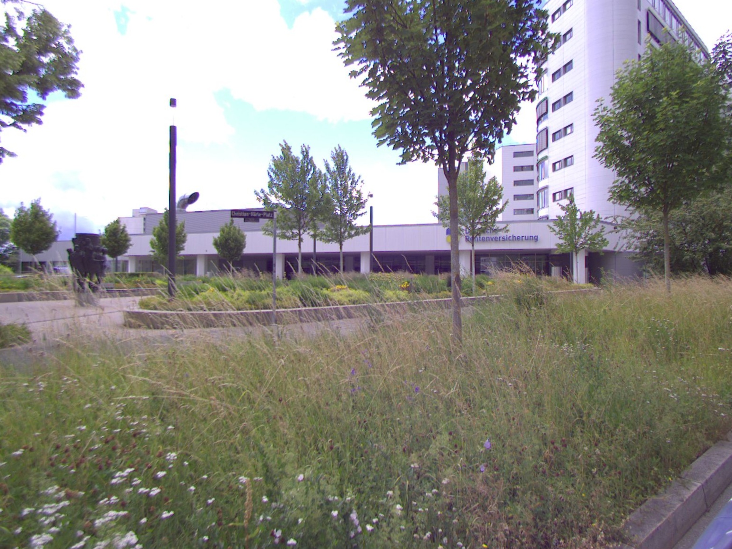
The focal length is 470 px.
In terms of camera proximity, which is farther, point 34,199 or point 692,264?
point 34,199

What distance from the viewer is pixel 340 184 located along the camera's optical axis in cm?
2324

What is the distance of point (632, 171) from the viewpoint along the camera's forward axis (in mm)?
11838

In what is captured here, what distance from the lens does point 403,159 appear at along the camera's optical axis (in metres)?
6.22

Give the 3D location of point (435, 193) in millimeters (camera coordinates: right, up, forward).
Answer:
(3185, 3570, 21469)

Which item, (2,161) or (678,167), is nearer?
(678,167)

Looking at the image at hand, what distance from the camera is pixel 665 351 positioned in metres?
6.22

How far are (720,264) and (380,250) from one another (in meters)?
31.3

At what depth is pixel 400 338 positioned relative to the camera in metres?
7.06

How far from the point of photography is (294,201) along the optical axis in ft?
66.4

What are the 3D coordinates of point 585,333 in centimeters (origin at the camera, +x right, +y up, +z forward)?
(323, -84, 690)

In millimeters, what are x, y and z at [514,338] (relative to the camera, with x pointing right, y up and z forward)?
(2045, -845, 6437)

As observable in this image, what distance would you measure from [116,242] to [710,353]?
129 ft

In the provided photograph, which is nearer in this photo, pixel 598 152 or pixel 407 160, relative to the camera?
pixel 407 160

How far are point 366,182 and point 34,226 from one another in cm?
2280

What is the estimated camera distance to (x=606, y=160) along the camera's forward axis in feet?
39.5

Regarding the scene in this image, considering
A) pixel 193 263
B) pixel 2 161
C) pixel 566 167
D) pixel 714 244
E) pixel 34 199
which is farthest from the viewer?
pixel 193 263

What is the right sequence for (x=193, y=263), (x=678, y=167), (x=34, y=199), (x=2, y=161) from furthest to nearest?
(x=193, y=263) → (x=34, y=199) → (x=2, y=161) → (x=678, y=167)

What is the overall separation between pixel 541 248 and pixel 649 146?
34.7 meters

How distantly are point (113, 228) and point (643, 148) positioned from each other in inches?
1440

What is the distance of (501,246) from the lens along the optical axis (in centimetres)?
4174

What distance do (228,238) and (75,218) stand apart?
2160 cm

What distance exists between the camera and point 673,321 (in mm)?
6995
